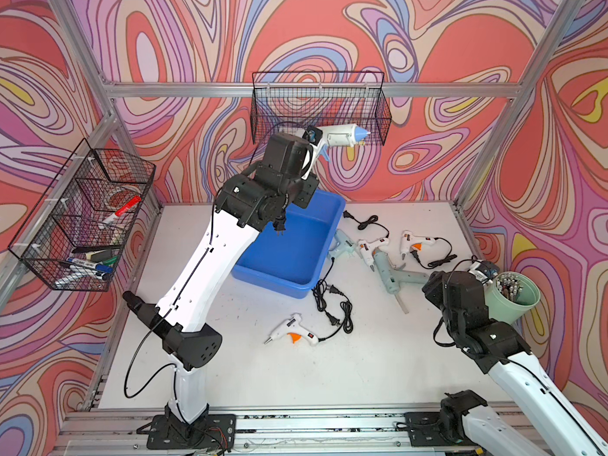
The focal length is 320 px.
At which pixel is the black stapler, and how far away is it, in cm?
(131, 301), 92.6 cm
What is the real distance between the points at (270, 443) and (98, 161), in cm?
82.9
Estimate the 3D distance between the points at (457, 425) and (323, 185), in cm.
83.7
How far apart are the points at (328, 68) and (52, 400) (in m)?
1.09
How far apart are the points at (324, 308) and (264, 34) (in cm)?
77.0
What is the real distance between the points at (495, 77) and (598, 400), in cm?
84.7
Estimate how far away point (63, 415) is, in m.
0.76
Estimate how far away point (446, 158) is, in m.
1.12
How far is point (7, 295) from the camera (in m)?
0.58
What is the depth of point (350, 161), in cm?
113.7
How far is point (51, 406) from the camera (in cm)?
73.0
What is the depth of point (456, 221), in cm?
118.7
